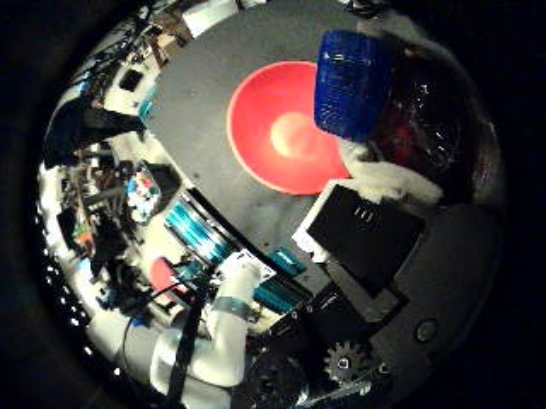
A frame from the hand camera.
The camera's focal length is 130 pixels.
- Could you tell me how far apart the spot at pixel [220, 259] and the spot at pixel [255, 239] really are? [centimeters] Round it. Digits only.
= 23
- How far into the scene is the spot at pixel [255, 239], counting from the camera? [centimeters] Round it. Digits only.
= 27
- Tell me the distance from the viewpoint to the spot at pixel [198, 212]. [centimeters] Round it. Digits only.
= 37
- So which is further, the spot at pixel [219, 207] or the spot at pixel [239, 249]?
= spot at pixel [239, 249]
- How far off is the spot at pixel [198, 212] from the spot at pixel [219, 207]? [centimeters] Round it. Digits only.
= 15
- The spot at pixel [205, 125] — depth? [centimeters] Round it. Digits only.
= 23
